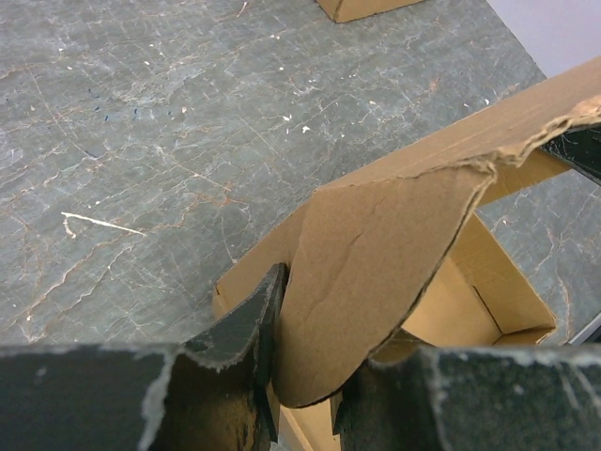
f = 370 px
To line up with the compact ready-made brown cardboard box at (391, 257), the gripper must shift right.
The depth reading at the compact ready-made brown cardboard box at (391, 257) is 7.3 centimeters.
